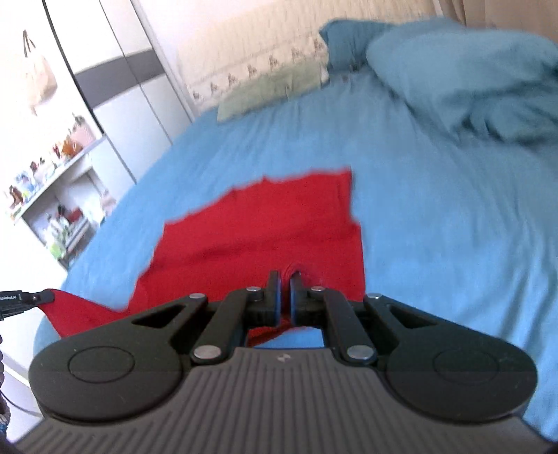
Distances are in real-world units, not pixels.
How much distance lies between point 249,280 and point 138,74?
5.815 feet

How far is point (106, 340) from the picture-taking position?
0.053m

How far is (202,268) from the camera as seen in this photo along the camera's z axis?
17.94 inches

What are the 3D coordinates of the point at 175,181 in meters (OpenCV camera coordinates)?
(-0.389, -0.141, 0.898)

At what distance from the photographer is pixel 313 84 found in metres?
1.148

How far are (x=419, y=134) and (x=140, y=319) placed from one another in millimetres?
580

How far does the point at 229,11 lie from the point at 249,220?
5.584 ft

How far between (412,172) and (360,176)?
0.339 ft

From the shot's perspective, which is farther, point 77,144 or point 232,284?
point 77,144

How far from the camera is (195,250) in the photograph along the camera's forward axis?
512 millimetres

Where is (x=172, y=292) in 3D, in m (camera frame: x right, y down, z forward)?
(-0.203, 0.137, 0.439)

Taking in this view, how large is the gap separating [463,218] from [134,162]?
1.557 metres

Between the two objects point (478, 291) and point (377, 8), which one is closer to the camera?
point (478, 291)

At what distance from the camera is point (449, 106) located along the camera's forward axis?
37.4 cm

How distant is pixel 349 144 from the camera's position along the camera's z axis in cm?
59.3

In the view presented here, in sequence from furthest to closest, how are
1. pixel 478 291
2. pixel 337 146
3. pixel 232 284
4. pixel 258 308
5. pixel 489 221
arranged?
pixel 337 146 → pixel 232 284 → pixel 489 221 → pixel 478 291 → pixel 258 308

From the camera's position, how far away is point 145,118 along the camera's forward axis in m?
1.462

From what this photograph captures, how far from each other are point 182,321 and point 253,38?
1793mm

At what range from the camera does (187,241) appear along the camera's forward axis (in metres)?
0.551

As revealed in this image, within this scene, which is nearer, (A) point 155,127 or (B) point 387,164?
(B) point 387,164

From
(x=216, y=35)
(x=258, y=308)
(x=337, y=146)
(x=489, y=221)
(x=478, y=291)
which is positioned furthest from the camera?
(x=216, y=35)

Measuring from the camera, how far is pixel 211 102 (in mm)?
1702

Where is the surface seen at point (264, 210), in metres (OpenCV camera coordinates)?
(-0.034, -0.019, 0.521)
